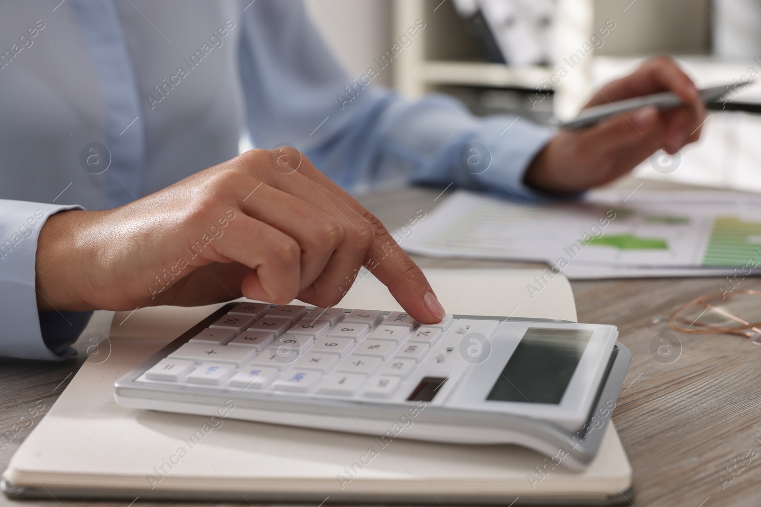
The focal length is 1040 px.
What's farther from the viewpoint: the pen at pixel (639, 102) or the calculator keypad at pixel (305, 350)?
pen
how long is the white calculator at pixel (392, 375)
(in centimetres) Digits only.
17.3
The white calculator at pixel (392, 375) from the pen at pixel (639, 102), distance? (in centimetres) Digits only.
37.1
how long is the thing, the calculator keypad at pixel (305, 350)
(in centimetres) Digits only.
12.4
